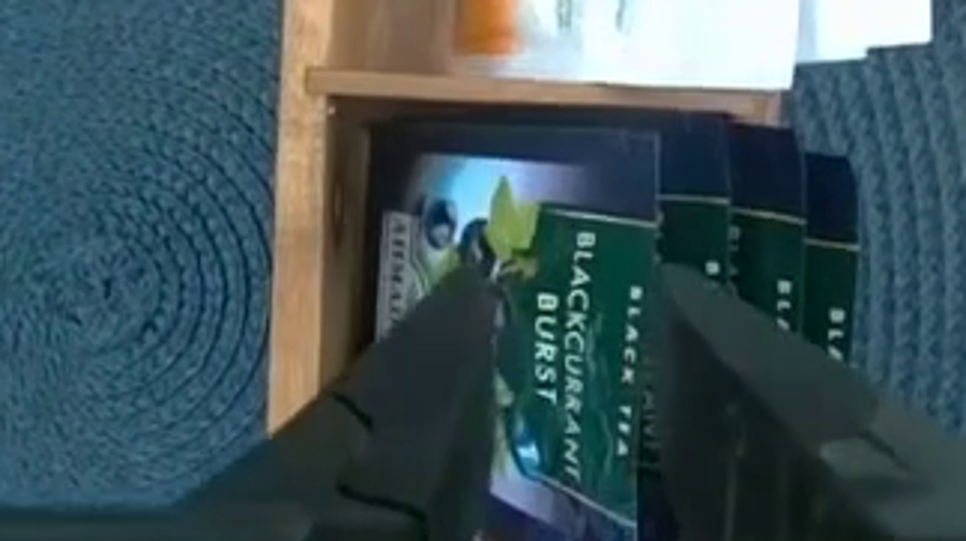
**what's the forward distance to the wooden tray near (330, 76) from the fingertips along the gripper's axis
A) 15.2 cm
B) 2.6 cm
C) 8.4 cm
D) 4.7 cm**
D)

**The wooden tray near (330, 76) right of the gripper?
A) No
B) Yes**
A)

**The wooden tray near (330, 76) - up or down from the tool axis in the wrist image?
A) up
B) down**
A)

